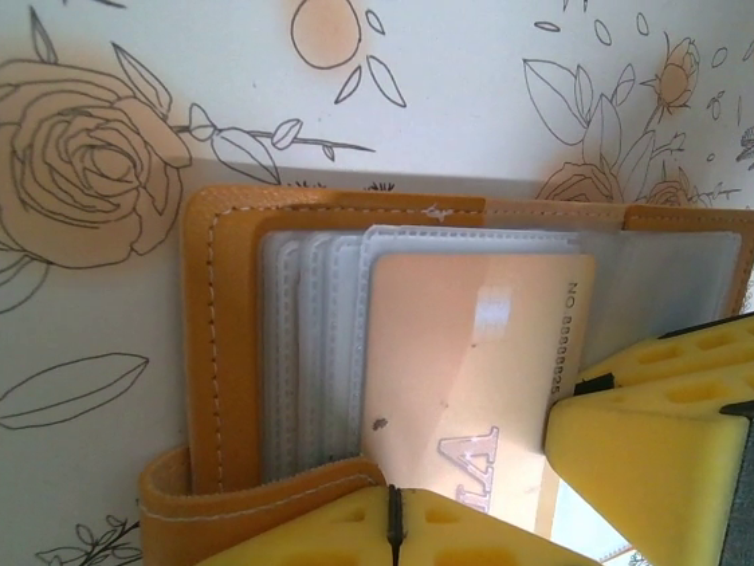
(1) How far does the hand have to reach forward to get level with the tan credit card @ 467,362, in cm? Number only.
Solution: 1.7
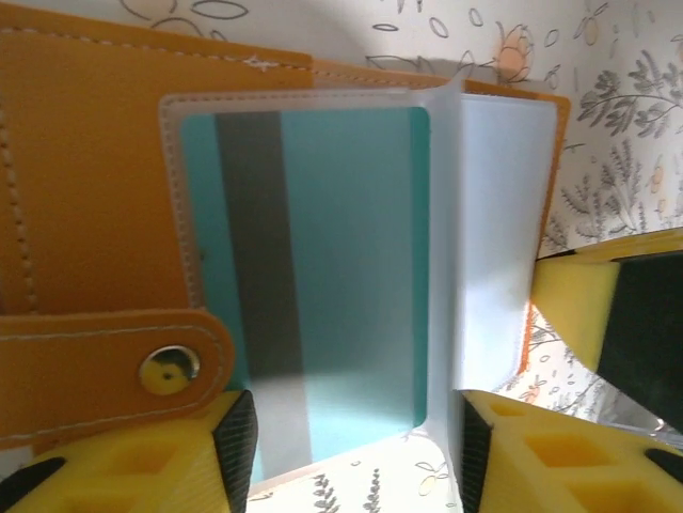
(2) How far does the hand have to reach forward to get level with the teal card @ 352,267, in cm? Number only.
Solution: 2.1
